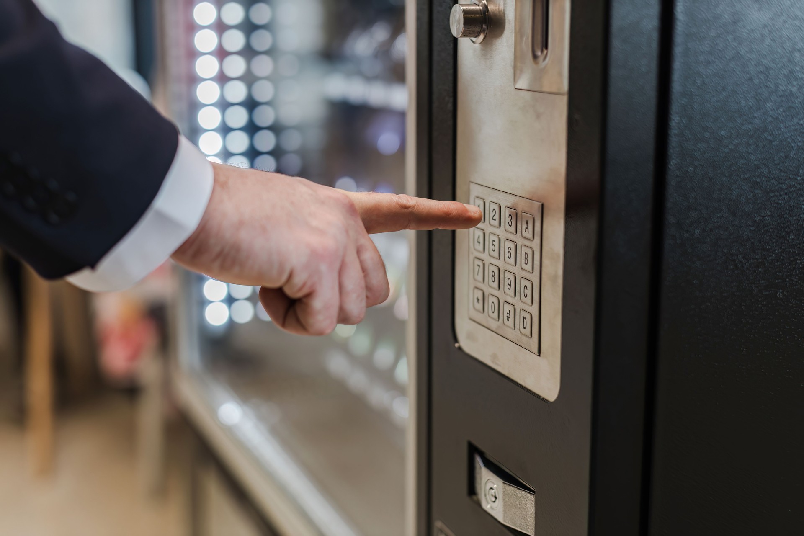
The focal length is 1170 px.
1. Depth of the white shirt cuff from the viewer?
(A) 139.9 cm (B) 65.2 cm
B
